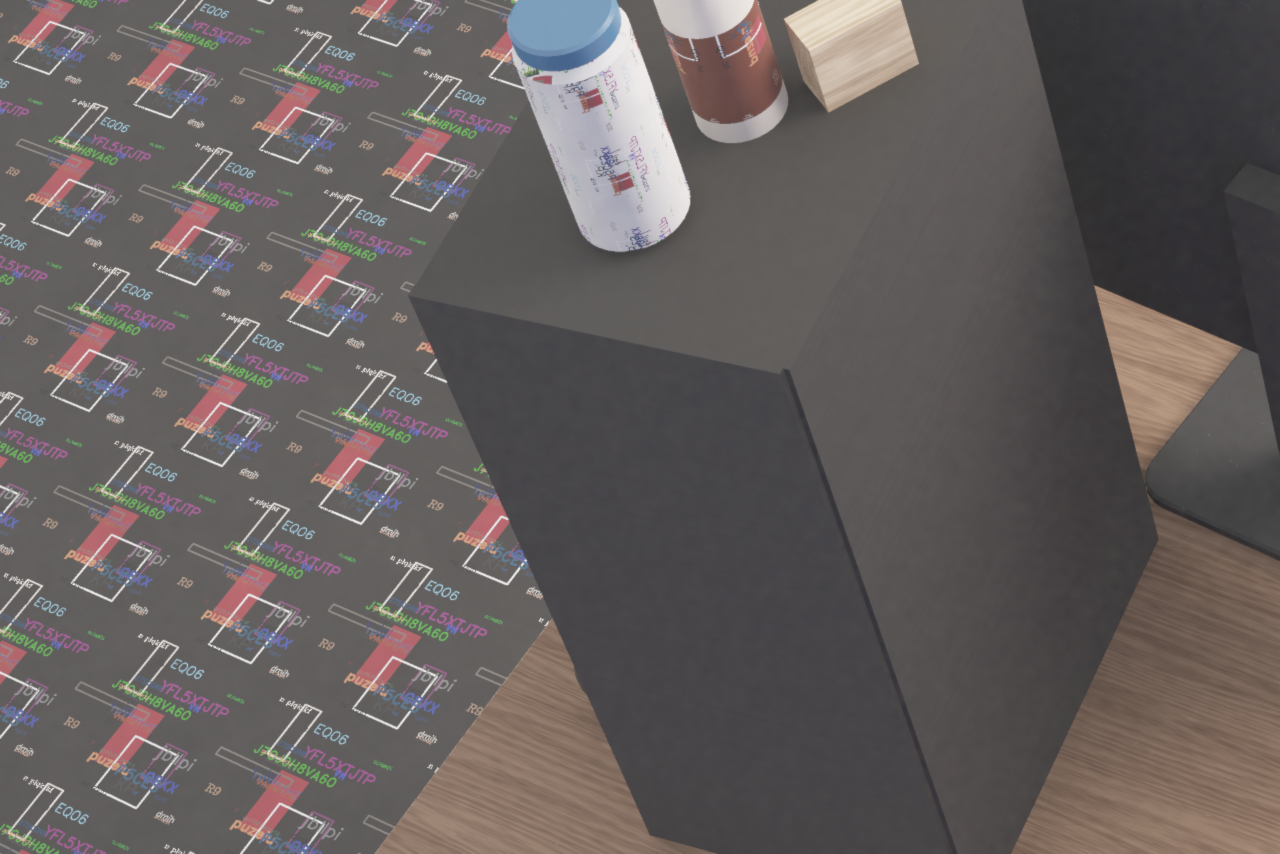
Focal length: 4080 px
Comparing the spot at pixel <589, 779> with the block at pixel <850, 46>, the nearer to the camera is the block at pixel <850, 46>.
The jar at pixel <599, 120> and the spot at pixel <818, 819> differ in depth, and the closer of them is the jar at pixel <599, 120>.
Comparing the spot at pixel <661, 304> and the spot at pixel <159, 543>, the smaller distance from the camera belongs to the spot at pixel <661, 304>.
Of the spot at pixel <897, 769> and the spot at pixel <135, 514>, the camera is farther from the spot at pixel <135, 514>.
A straight line from the block at pixel <850, 46> to the jar at pixel <599, 120> would be 16 cm long.
In this image, the depth of the spot at pixel <504, 6> is roughly 400 cm.
